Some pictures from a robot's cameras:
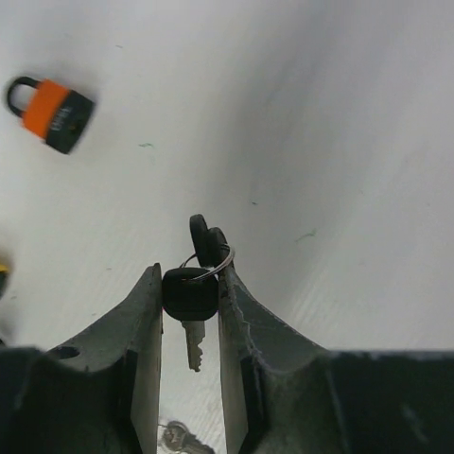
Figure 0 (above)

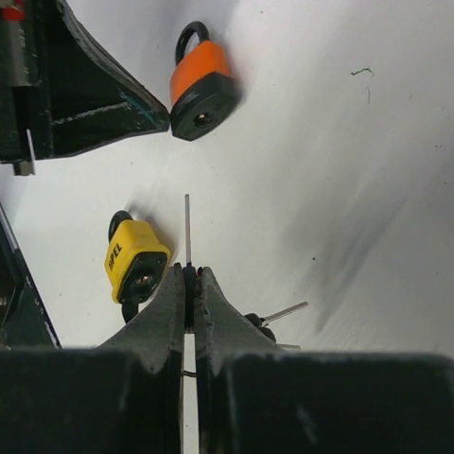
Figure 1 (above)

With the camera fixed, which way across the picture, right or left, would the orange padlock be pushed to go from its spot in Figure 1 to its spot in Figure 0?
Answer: Left.
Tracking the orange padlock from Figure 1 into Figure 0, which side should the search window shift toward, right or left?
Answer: Left.
